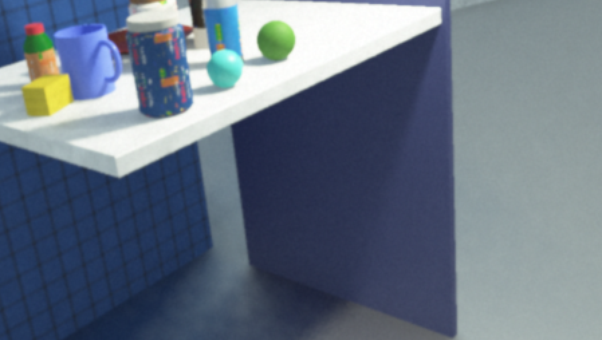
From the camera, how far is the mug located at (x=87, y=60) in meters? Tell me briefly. Close to 1.18 meters.
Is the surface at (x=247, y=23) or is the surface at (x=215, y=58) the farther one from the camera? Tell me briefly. I think the surface at (x=247, y=23).
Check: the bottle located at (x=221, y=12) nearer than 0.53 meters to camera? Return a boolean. False
